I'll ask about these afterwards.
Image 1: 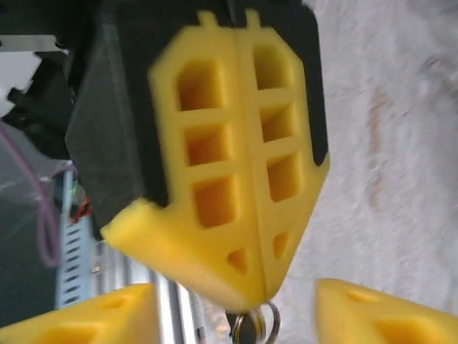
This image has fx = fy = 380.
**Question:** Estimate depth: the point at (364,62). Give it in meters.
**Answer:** 0.375 meters

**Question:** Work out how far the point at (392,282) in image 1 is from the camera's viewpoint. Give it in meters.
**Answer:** 0.278 meters

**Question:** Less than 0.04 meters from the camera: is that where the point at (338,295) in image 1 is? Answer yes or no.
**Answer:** no

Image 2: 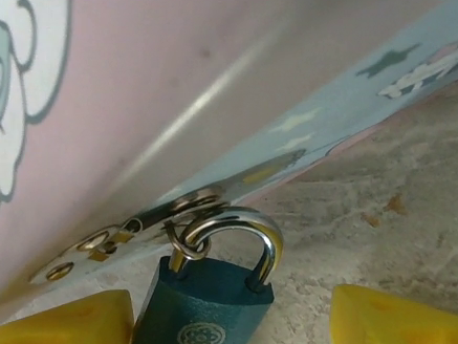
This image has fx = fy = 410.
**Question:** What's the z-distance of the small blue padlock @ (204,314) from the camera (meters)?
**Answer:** 0.086 meters

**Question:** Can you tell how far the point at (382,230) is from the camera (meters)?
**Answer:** 0.097 meters

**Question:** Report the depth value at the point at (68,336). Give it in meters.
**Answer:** 0.071 meters

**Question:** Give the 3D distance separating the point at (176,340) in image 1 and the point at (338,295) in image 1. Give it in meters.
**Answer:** 0.281 meters

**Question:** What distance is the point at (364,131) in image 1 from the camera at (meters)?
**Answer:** 0.342 meters

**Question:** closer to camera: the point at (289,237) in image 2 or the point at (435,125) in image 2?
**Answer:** the point at (435,125) in image 2

